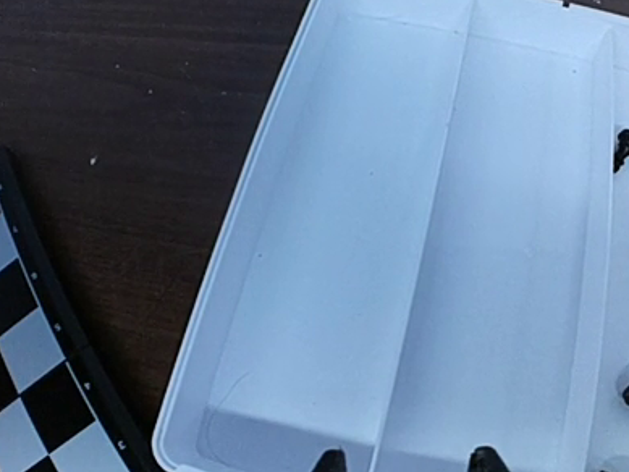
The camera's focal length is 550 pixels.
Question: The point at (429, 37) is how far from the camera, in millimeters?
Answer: Close to 300 mm.

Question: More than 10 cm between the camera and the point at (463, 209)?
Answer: yes

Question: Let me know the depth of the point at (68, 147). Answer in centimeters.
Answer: It's roughly 30.4 cm from the lens.

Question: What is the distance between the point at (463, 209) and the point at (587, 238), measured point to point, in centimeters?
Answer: I'd say 6.4 cm.

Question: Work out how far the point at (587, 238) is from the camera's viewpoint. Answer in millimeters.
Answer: About 243 mm from the camera.

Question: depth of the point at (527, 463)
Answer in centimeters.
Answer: Roughly 21.2 cm.

